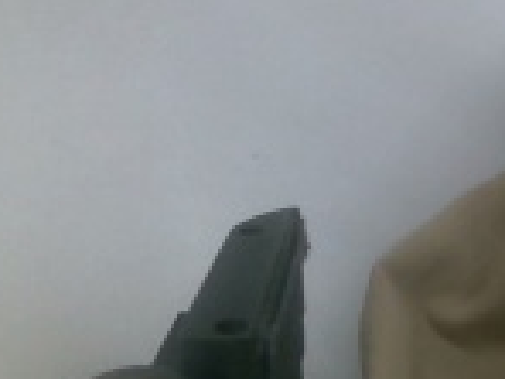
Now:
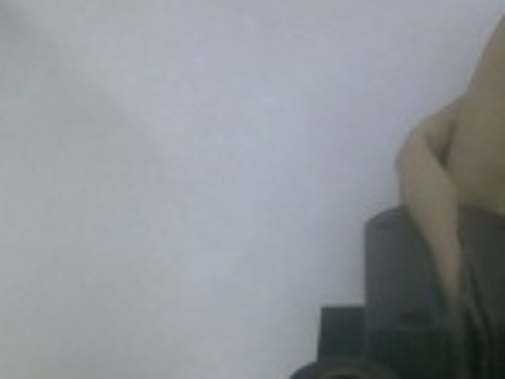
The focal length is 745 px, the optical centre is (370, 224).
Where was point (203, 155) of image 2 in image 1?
out of view
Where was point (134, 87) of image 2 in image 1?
out of view
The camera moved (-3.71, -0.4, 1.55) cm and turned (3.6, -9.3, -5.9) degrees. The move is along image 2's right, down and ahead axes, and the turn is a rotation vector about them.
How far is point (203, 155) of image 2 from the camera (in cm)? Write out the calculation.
In image 1: out of view, so can't triangulate
Estimated depth ≈ 13.9 cm
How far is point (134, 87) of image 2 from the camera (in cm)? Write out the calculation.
In image 1: out of view, so can't triangulate
Estimated depth ≈ 14.9 cm
